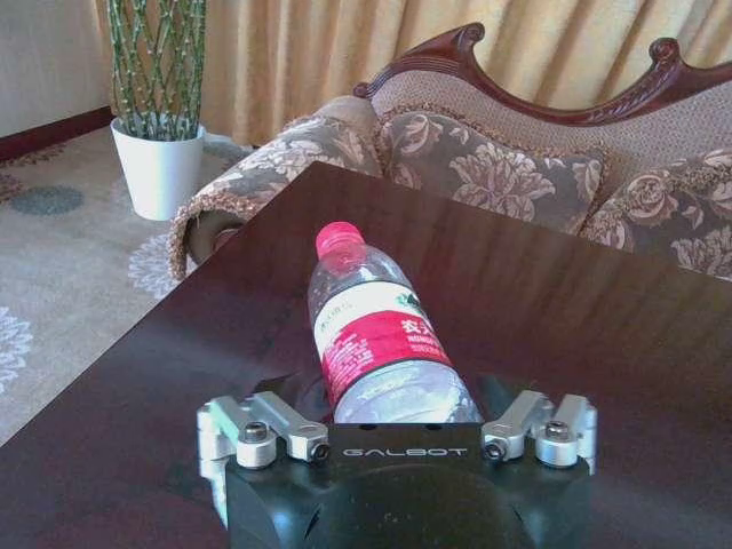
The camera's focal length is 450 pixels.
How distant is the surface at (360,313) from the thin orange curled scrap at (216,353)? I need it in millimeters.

not in this picture

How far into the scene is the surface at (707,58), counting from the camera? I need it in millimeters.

1728 millimeters

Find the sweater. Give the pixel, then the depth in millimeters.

not in the image

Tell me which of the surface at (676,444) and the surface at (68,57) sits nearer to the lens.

the surface at (676,444)

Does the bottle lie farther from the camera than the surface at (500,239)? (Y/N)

N

